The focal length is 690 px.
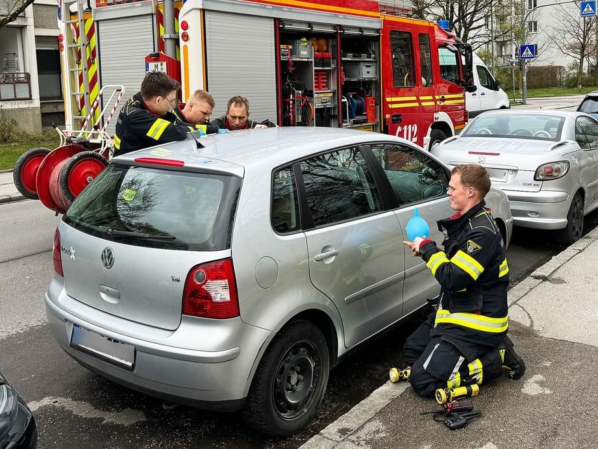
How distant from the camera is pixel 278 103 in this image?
30.5 ft

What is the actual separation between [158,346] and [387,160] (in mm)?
2108

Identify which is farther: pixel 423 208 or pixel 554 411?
pixel 423 208

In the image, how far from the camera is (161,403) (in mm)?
4202

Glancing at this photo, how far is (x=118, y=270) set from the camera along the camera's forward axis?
353 centimetres

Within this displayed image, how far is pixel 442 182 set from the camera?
5.15 metres

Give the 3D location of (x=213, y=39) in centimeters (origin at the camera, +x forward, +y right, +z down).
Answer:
(818, -101, -219)

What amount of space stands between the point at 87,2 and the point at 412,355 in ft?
23.7

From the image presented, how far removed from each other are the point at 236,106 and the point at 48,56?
2637 cm

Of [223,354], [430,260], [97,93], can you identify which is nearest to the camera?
[223,354]

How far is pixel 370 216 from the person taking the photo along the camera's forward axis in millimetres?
4256

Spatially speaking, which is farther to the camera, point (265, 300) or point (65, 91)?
point (65, 91)

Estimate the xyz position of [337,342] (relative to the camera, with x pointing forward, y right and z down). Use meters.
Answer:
(3.95, 0.22, 0.68)

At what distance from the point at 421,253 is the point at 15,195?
1008 cm

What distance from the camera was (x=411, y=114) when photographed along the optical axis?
11957mm

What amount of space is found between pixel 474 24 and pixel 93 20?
55.5 metres

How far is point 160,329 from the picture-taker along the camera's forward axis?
3.40 metres

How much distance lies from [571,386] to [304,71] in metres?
6.81

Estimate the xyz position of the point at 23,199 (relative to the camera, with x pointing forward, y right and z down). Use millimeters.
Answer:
(12261, -4930, -452)

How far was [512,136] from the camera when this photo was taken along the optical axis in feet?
28.5

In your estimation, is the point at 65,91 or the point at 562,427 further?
the point at 65,91

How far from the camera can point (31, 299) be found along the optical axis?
6.26m

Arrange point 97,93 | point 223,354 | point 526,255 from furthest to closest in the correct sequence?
1. point 97,93
2. point 526,255
3. point 223,354
